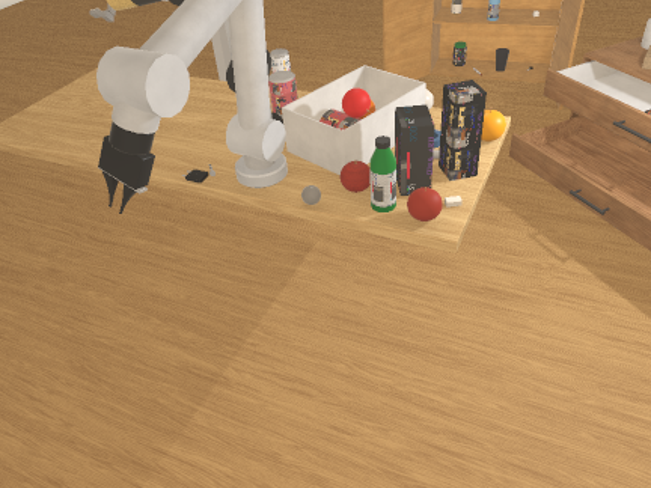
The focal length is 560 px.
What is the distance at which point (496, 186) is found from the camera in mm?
2273

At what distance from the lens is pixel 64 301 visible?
6.357 feet

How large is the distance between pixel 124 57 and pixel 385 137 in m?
0.511

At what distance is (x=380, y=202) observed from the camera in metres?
1.169

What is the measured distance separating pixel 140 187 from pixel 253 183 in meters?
0.391

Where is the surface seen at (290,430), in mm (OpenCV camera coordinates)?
(-94, 494, 1495)

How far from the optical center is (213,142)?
1.476 metres

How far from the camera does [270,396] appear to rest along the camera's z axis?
1579mm

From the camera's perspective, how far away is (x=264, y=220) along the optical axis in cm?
221.2

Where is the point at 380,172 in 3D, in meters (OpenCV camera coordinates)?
(0.110, -0.143, 1.121)

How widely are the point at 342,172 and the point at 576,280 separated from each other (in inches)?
40.45

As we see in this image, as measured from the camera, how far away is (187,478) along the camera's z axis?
4.629 feet

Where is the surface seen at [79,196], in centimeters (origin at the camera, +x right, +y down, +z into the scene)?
(-108.8, -21.0, 244.9)

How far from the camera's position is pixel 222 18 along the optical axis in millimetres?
972

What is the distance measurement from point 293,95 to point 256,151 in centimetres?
35.2

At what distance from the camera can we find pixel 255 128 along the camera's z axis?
48.07 inches

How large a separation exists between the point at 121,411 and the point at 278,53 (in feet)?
3.616

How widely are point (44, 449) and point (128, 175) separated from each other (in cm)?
99.6
